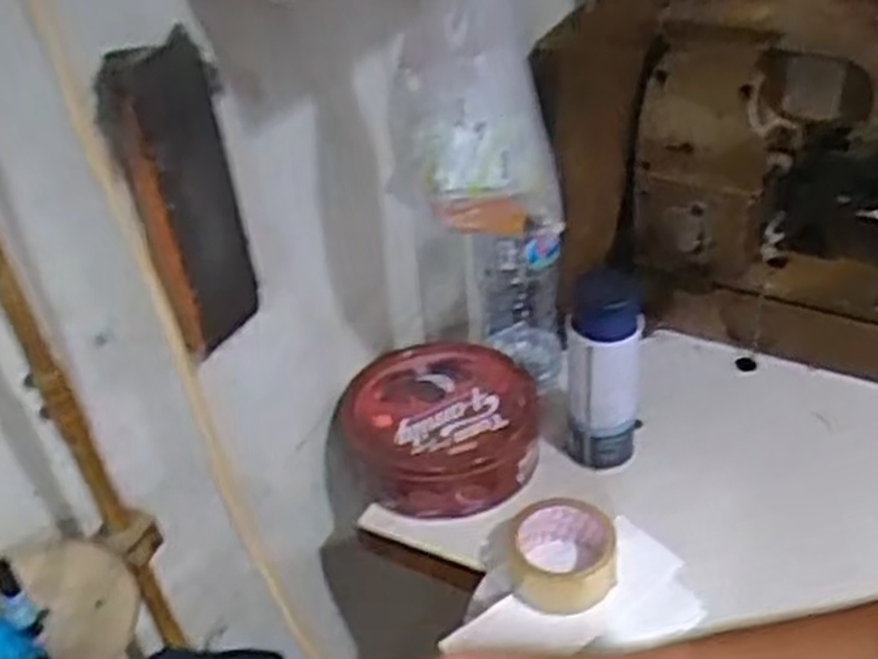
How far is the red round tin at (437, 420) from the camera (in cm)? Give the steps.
Edges: (336, 425), (540, 425)
Real size ≈ 19.7 cm
Apparent size = 540 − 336 = 204 px
Focal length ≈ 1030 px
Depth = focal length × real size ÷ apparent size = 1030 × 19.7 ÷ 204 = 99.5 cm
